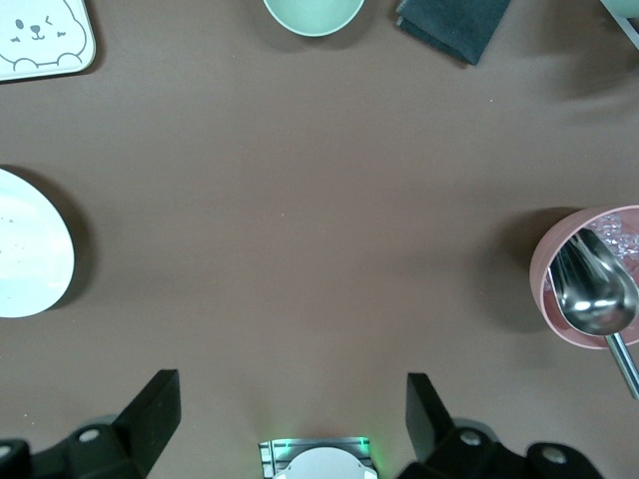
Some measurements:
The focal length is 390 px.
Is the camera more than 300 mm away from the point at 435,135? Yes.
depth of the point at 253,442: Approx. 674 mm.
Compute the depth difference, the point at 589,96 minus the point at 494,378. Approx. -137 mm.
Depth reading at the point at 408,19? Approx. 448 mm.
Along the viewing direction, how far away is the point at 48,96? Approx. 493 mm.
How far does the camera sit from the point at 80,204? Approx. 538 mm.
